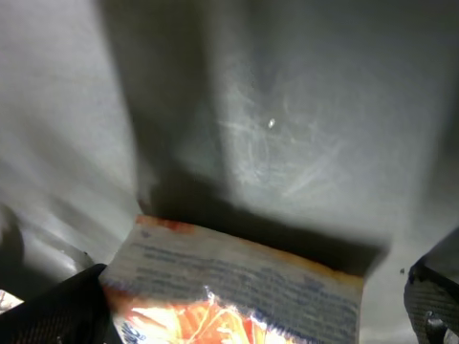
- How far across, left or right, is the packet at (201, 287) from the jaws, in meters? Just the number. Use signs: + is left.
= 0.014
